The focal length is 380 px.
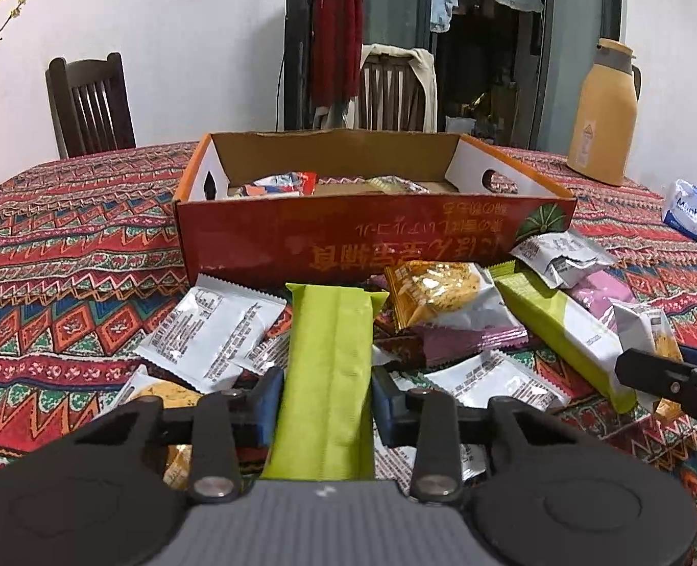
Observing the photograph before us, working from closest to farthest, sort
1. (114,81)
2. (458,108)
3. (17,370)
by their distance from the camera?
(17,370) → (114,81) → (458,108)

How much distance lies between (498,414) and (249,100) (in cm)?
197.5

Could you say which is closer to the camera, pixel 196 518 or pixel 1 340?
pixel 196 518

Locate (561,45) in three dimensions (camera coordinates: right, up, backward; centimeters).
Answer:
(142.2, 154.0, -184.5)

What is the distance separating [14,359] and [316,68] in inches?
61.33

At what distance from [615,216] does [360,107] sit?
1318 millimetres

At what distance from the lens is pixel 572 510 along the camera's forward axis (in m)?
0.05

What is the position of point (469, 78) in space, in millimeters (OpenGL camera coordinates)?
(1254, 2067, -3343)

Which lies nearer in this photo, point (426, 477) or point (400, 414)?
point (426, 477)

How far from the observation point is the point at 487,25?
302.1cm

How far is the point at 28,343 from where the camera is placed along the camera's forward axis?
7.56 inches

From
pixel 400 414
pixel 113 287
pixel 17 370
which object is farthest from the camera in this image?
pixel 113 287

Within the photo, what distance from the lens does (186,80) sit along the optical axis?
1.56 meters

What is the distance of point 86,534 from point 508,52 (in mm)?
4412

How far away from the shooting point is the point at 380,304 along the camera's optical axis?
195mm

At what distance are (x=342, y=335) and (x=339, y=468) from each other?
58mm

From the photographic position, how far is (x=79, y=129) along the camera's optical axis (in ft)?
2.31

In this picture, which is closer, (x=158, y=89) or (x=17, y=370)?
(x=17, y=370)

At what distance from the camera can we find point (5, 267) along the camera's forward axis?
0.26 meters

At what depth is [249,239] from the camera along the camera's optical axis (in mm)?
238

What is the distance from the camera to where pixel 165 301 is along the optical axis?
24.4 centimetres

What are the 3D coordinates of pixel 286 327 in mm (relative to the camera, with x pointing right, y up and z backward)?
(-39, -28, -235)

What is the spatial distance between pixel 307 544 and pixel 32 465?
55 mm
